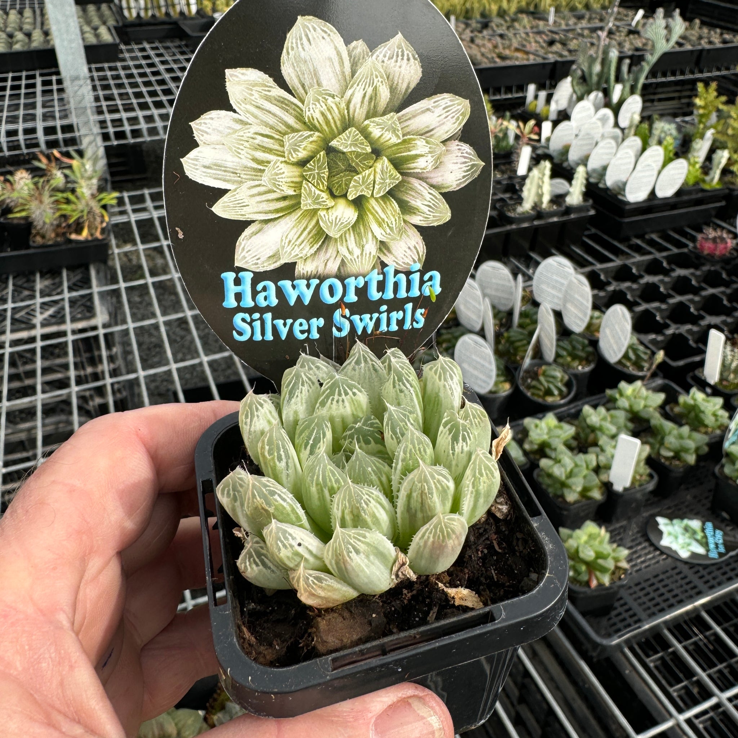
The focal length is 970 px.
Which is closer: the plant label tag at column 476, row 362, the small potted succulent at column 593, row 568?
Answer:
The small potted succulent.
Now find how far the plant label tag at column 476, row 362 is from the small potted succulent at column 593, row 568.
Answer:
0.193 meters.
